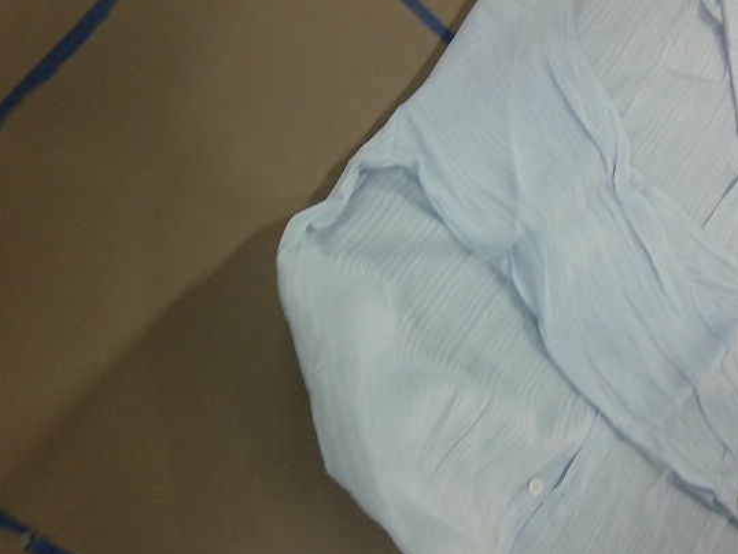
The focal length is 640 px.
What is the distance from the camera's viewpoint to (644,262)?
48.3 centimetres

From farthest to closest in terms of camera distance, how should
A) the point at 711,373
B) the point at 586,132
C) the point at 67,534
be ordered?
the point at 711,373
the point at 586,132
the point at 67,534

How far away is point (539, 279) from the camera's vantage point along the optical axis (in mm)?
454

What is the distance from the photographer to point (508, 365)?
0.44 m

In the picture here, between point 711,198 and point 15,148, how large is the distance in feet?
1.63

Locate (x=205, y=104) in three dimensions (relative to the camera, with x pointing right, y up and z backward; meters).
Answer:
(-0.101, 0.106, -0.391)

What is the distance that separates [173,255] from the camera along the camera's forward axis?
0.38m

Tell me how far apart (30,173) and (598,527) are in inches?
17.38

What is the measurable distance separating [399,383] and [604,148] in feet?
0.77

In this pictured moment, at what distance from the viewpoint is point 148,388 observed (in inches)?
14.73

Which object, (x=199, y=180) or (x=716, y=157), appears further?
(x=716, y=157)

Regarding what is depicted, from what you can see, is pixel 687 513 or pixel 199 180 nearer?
pixel 199 180

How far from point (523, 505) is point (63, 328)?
31.7 centimetres

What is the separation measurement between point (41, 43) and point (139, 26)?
5.5cm

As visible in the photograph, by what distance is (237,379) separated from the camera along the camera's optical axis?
1.281ft

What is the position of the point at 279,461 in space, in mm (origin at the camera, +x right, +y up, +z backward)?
(-55, -114, -396)

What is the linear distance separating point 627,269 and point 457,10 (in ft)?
0.75

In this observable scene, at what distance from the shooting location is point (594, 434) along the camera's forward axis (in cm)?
46.5

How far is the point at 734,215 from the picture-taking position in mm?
515

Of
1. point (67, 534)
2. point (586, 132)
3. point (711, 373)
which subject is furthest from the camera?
point (711, 373)

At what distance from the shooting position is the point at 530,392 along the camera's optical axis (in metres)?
0.45

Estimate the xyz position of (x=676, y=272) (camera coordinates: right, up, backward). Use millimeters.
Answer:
(238, 4, -492)
